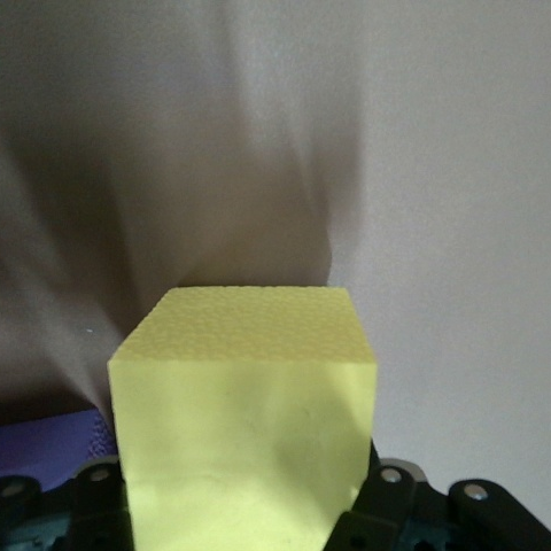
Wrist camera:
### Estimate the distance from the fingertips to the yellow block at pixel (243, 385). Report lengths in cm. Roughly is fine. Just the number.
7

